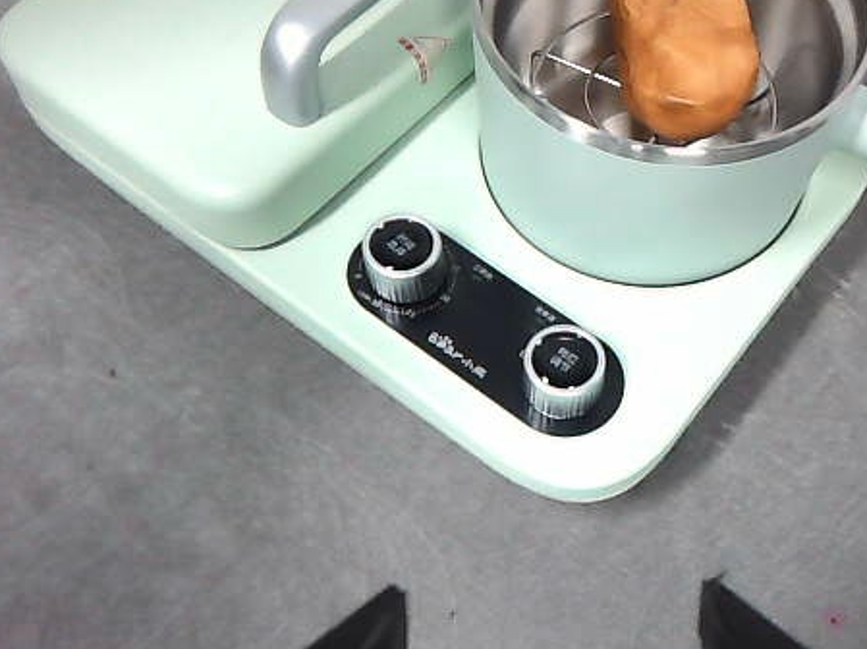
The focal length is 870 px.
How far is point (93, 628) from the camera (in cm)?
36.4
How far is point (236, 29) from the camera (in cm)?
38.7
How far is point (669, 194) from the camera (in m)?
0.32
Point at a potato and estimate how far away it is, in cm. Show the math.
Position in the image: (684, 35)
Edges: (617, 48), (752, 26)
Size in pixels = √((752 − 617)² + (48 − 26)²) = 137 px
Actual size ≈ 5.3 cm
Depth = focal length × actual size / size in pixels = 870 × 5.3 / 137 = 33.7 cm
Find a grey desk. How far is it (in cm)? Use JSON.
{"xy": [151, 505], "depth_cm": 38.8}
